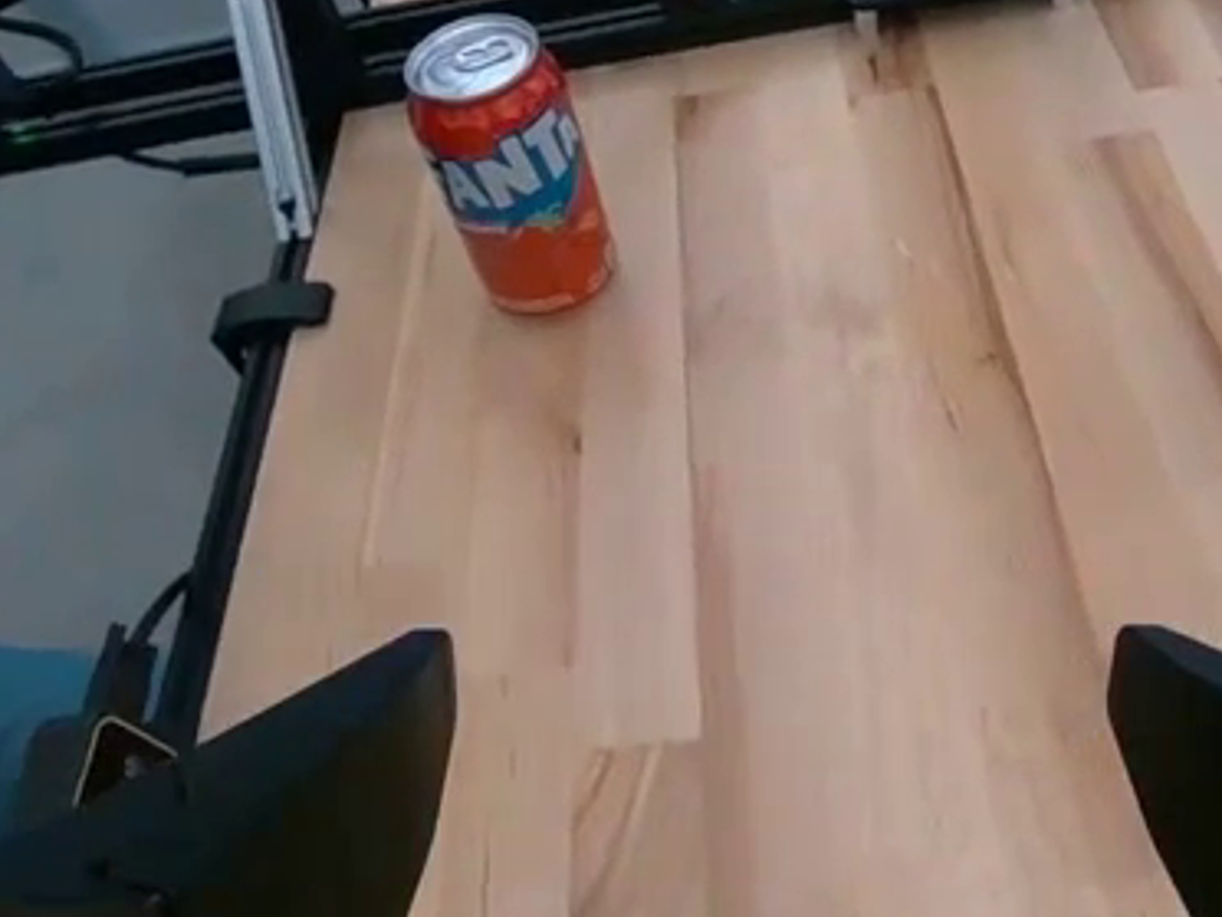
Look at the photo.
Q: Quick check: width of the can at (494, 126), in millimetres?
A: Around 59 millimetres.
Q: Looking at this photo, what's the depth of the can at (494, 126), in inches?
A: Around 16.2 inches.
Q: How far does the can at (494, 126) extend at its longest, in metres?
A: Around 0.125 metres.
